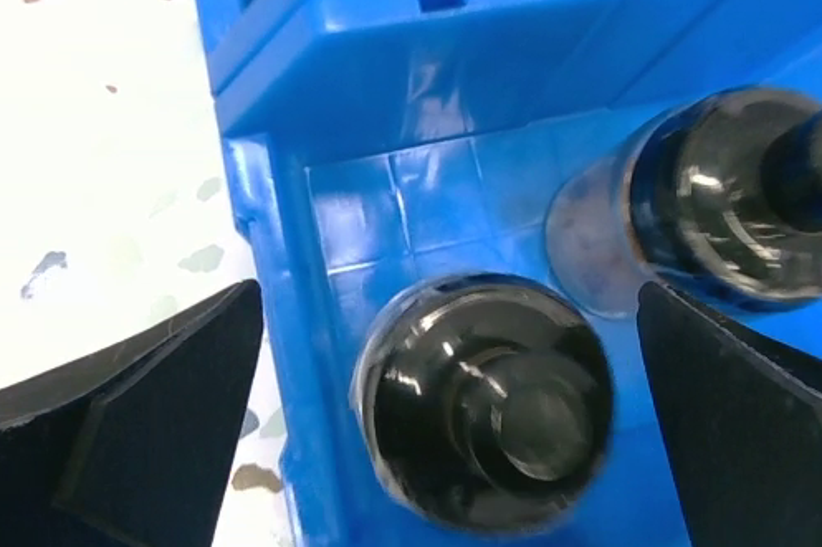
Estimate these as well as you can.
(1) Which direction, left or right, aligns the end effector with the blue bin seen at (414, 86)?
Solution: left
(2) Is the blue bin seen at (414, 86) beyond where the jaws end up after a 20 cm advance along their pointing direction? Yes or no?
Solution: No.
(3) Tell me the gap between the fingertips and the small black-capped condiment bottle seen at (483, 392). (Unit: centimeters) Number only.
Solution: 3.6
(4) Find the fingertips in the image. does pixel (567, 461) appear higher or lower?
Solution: Lower.
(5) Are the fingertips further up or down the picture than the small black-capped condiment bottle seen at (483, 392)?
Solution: Up.
